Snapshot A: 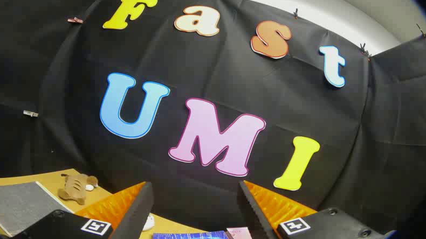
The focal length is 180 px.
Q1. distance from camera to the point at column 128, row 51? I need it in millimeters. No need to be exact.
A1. 795 mm

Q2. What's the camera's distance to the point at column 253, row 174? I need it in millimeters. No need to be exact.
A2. 743 mm

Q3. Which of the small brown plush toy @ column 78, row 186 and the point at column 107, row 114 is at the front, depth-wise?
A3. The small brown plush toy @ column 78, row 186

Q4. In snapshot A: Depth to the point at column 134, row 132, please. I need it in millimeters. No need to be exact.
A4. 759 mm

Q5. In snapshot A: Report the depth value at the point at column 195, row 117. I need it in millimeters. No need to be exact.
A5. 758 mm

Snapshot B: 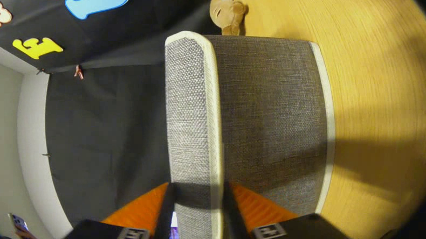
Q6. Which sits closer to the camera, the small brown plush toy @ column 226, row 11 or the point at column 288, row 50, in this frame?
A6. The point at column 288, row 50

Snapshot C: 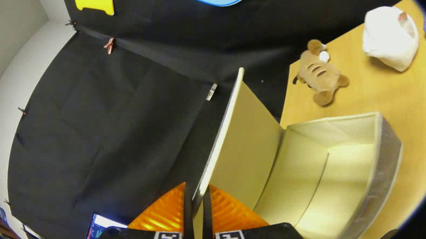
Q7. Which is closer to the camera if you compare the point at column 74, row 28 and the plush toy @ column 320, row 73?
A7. The plush toy @ column 320, row 73

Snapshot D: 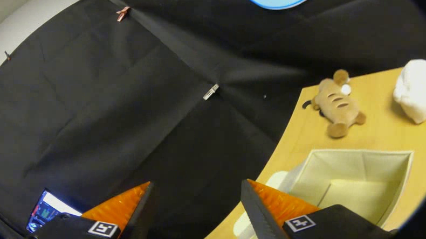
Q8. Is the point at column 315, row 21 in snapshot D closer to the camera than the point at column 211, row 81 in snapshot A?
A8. Yes

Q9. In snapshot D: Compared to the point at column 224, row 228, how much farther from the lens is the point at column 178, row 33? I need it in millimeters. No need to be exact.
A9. 368 mm

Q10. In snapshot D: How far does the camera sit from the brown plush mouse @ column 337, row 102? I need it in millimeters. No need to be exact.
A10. 418 mm

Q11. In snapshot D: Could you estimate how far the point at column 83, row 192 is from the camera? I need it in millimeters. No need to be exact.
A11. 585 mm

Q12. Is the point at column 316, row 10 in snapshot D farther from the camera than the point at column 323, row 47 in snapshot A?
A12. No

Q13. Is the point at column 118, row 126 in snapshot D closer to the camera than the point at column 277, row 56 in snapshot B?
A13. No

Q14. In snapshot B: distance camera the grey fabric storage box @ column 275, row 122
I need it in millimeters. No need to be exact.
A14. 147 mm

